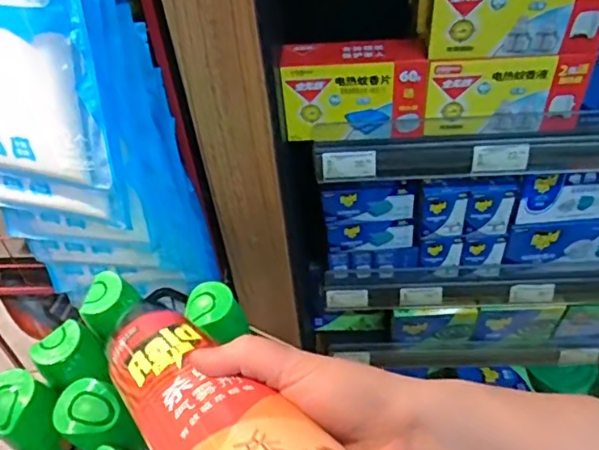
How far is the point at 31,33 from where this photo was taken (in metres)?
0.454

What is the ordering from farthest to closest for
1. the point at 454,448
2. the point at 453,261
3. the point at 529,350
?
1. the point at 529,350
2. the point at 453,261
3. the point at 454,448

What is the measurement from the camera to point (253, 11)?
49.1cm

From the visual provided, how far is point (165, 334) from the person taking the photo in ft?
1.082

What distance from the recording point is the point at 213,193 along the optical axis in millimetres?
654

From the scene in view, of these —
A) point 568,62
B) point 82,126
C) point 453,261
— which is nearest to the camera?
point 82,126

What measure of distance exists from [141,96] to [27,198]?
0.165 m

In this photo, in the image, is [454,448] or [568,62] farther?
[568,62]

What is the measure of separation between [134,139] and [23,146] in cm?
10.2

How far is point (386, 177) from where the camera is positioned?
74.9 cm

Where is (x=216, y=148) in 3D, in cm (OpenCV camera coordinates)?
(-9.1, -8.4, 60.2)

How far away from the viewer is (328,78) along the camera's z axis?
2.091 feet

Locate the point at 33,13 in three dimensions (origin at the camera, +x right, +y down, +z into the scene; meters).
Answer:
(-0.215, -0.171, 0.444)

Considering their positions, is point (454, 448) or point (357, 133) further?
point (357, 133)

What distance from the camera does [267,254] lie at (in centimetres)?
73.4

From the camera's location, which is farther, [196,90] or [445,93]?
[445,93]

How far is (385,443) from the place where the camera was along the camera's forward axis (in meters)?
0.248

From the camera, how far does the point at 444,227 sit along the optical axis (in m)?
0.806

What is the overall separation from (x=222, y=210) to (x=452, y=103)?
302mm

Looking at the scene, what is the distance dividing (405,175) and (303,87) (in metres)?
0.194

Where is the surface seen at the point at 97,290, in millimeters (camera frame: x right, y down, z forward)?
(-205, 66, 559)

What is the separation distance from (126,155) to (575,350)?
2.977 feet

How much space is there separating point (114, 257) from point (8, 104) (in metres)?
0.215
